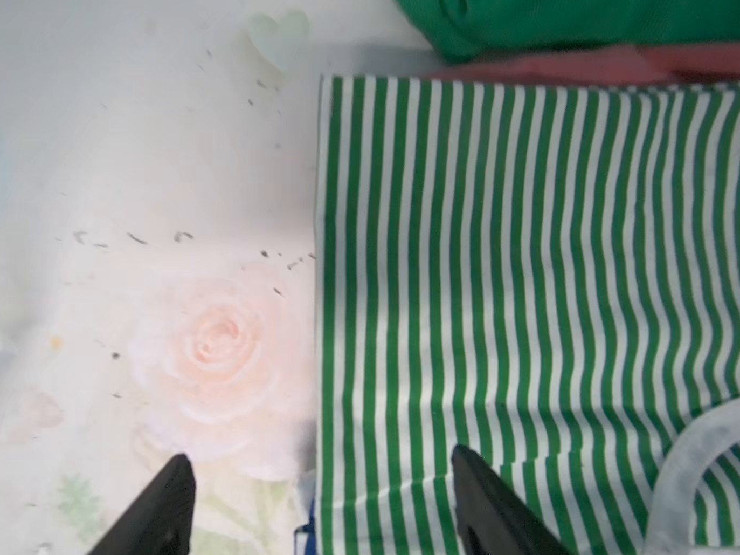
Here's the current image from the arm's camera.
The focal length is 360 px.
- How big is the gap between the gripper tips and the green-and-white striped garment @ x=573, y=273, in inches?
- Approximately 5.6 in.
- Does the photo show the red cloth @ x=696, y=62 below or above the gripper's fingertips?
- In the photo, the red cloth @ x=696, y=62 is above the gripper's fingertips.
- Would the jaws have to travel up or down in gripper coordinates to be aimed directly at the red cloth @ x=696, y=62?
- The gripper should go up.
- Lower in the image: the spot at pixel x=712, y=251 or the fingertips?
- In the image, the fingertips appear lower than the spot at pixel x=712, y=251.
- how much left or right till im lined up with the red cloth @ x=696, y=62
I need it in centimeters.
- That's 18.2 cm to the right.
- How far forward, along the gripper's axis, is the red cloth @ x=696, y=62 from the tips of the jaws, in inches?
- That'd be 5.4 in.
